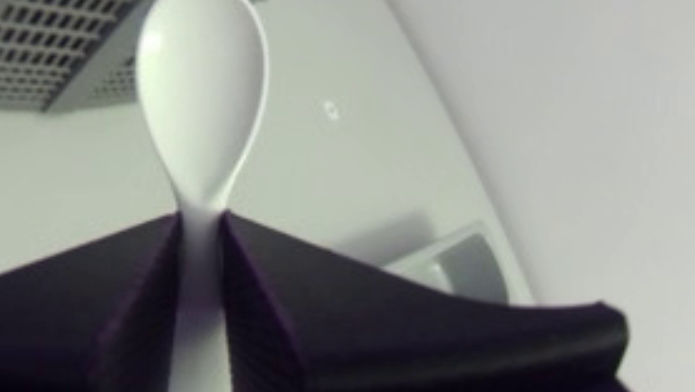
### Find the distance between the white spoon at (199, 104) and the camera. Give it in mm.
around 108 mm

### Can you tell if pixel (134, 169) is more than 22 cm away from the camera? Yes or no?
yes

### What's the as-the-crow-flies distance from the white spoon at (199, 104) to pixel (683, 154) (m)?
around 0.655 m

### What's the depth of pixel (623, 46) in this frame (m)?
around 0.614 m

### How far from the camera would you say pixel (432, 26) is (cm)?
around 73.9 cm

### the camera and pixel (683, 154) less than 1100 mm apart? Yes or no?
yes

